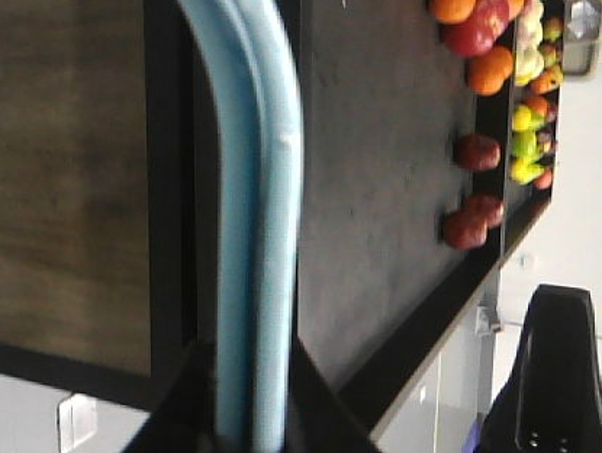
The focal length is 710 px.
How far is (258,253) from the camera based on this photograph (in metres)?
0.089

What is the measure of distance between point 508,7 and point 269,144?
1356 mm

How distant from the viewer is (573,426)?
0.313 metres

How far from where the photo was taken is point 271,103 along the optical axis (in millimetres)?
85

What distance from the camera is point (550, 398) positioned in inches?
12.59

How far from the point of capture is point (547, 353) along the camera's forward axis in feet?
1.062

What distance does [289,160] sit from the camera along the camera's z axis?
0.087 meters

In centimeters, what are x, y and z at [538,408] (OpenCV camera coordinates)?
(10.2, 7.9, 32.2)

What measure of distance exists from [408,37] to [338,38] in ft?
0.533

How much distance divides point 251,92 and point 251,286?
24 millimetres

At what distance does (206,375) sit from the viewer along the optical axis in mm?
106

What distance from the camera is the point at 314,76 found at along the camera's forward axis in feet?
2.384

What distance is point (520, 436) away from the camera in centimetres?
32.2

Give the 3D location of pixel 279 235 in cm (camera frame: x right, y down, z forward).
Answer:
(-0.3, 0.1, 8.9)

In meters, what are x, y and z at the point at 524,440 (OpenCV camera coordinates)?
(0.095, 0.092, 0.320)

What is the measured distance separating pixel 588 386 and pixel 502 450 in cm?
4.6
